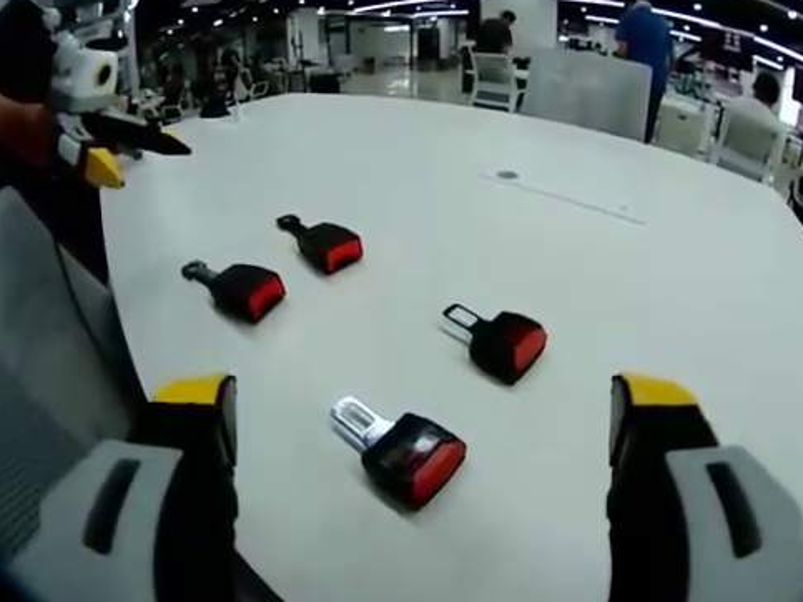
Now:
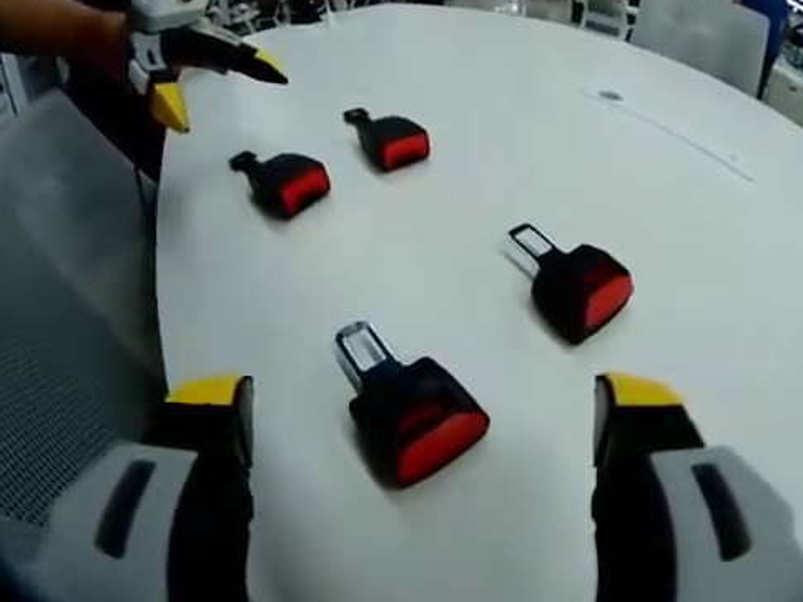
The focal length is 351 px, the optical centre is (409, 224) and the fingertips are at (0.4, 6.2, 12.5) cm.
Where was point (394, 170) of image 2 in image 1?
[336, 272]
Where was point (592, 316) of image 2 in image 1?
[520, 362]
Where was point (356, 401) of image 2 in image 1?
[363, 454]
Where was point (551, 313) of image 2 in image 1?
[487, 366]
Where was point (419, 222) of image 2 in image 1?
[367, 313]
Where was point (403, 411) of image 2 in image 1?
[403, 451]
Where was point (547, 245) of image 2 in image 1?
[474, 317]
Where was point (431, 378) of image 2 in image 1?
[415, 425]
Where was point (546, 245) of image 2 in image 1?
[473, 317]
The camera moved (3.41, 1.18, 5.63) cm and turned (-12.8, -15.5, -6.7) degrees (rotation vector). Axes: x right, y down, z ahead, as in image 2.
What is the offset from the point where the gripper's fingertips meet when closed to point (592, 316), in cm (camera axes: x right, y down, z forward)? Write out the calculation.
Same point in image 1: (520, 362)
Lens distortion: too large to triangulate
Depth by eye ≈ 15.8 cm
Right of the camera ≈ 9.3 cm
Down from the camera ≈ 4.7 cm
From the fingertips = (right, down, depth) - fingertips = (9.3, 4.7, 15.8) - (0.4, 6.2, 12.5) = (8.9, -1.5, 3.3) cm
Would closing now pinch that exact spot? no
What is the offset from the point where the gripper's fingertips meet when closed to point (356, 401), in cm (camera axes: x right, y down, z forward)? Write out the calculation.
Same point in image 1: (363, 454)
Lens distortion: too large to triangulate
Depth by eye ≈ 13.6 cm
Right of the camera ≈ -2.3 cm
Down from the camera ≈ 7.6 cm
From the fingertips = (right, down, depth) - fingertips = (-2.3, 7.6, 13.6) - (0.4, 6.2, 12.5) = (-2.7, 1.4, 1.1) cm
Would closing now pinch that exact spot? maybe
